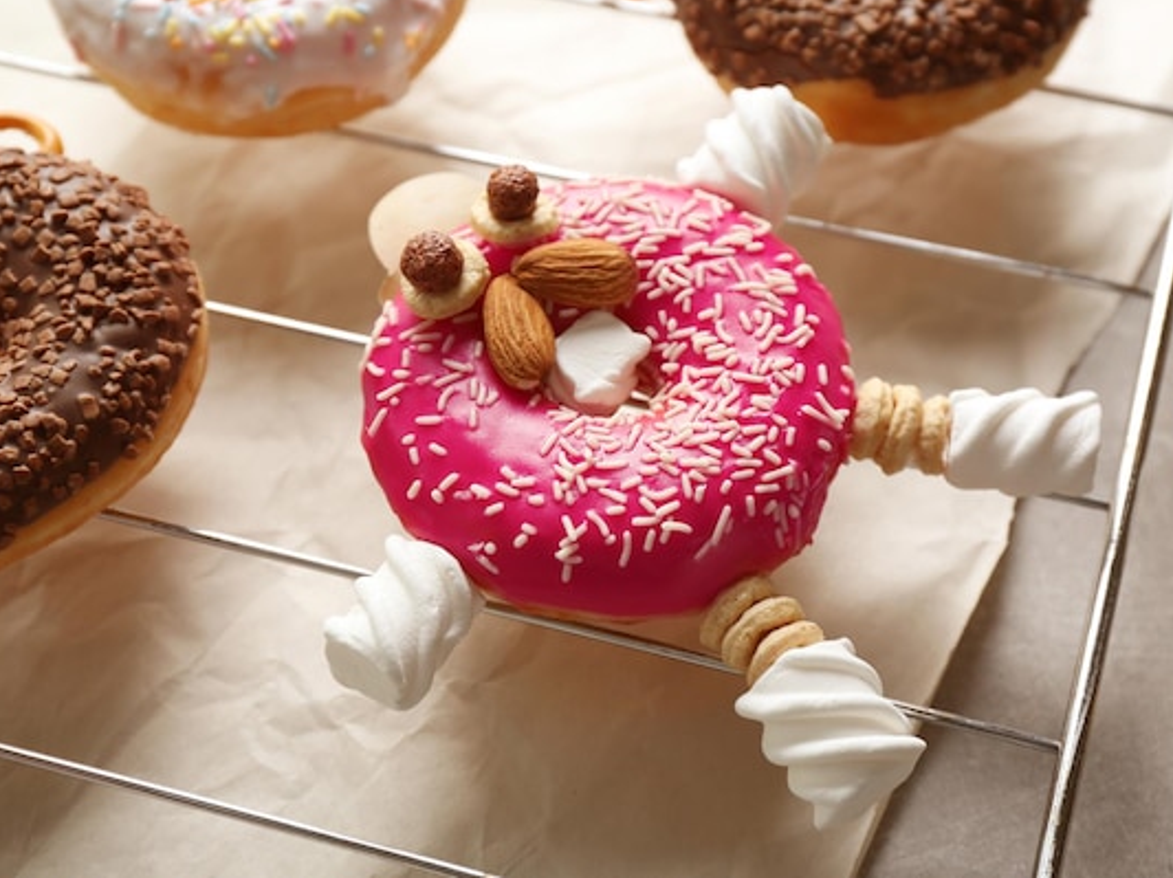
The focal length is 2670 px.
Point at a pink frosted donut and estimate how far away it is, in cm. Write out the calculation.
Pixel: (639, 458)
Edge pixels: (392, 507), (841, 335)
Apparent size = sqrt((841 - 392)^2 + (507 - 335)^2) = 481 px
True size ≈ 8.3 cm
Depth = focal length * true size / apparent size = 2670 * 8.3 / 481 = 46.1 cm
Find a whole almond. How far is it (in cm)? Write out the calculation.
Pixel: (577, 273)
Edge pixels: (513, 267), (637, 278)
Apparent size = sqrt((637 - 513)^2 + (278 - 267)^2) = 124 px
True size ≈ 2.2 cm
Depth = focal length * true size / apparent size = 2670 * 2.2 / 124 = 47.4 cm
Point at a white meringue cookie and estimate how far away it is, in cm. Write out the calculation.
Pixel: (832, 729)
Edge pixels: (780, 656), (881, 799)
Apparent size = sqrt((881 - 780)^2 + (799 - 656)^2) = 175 px
True size ≈ 2.9 cm
Depth = focal length * true size / apparent size = 2670 * 2.9 / 175 = 44.2 cm
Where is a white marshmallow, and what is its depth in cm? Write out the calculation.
Pixel: (597, 364)
Edge pixels: (573, 408), (619, 320)
Apparent size = sqrt((619 - 573)^2 + (408 - 320)^2) = 99 px
True size ≈ 1.8 cm
Depth = focal length * true size / apparent size = 2670 * 1.8 / 99 = 48.5 cm
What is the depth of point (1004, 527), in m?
0.510
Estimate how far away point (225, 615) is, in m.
0.502
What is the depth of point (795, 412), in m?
0.464
